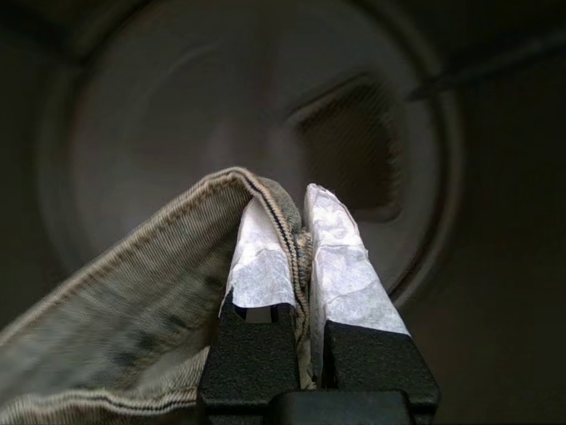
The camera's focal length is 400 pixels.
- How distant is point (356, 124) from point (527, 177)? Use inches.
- 9.6 in
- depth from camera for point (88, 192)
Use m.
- 0.596 m
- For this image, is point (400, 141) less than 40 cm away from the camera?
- no
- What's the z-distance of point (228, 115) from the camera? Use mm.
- 645 mm
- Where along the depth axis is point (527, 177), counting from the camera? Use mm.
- 512 mm
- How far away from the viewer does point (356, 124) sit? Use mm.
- 636 mm
